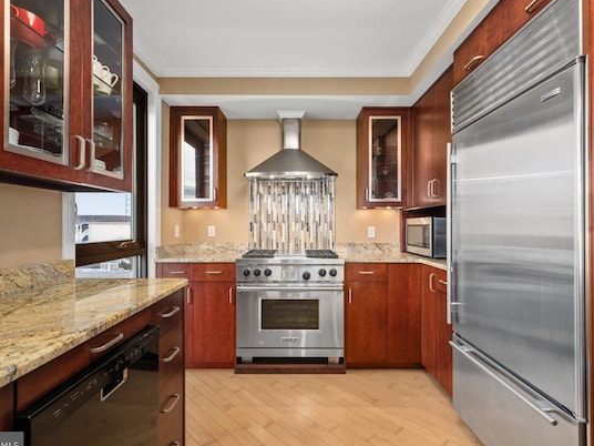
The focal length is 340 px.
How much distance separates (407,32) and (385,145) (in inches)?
40.8

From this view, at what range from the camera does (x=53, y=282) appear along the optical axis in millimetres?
1678

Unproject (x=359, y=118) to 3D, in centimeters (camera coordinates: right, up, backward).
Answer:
(62, 104, -340)

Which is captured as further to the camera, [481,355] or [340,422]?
[340,422]

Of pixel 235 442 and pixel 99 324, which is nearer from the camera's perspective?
pixel 99 324

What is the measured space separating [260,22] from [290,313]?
218 cm

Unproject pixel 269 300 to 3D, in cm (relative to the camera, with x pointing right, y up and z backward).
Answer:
(-22, -64, -289)

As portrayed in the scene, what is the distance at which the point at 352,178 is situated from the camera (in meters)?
3.56

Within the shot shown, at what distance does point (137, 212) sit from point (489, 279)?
2.57m

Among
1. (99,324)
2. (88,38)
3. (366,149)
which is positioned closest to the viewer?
(99,324)

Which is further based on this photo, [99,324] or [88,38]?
[88,38]

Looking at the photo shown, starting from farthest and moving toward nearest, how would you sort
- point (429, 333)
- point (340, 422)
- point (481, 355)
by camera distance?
point (429, 333)
point (340, 422)
point (481, 355)

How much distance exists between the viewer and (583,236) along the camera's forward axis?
115 cm

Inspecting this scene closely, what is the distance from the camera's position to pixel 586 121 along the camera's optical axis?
1.13 m

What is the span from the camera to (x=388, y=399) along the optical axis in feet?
7.77

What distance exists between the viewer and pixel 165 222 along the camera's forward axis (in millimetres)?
3069

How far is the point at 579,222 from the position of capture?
1.16m

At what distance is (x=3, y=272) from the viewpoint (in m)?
1.42

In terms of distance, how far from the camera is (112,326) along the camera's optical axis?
1130 mm

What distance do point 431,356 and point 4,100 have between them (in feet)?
9.20

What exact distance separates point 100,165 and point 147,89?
160 cm

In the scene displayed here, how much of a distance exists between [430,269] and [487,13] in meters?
1.64

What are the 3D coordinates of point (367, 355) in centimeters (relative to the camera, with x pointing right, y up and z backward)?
(59, -110, -286)
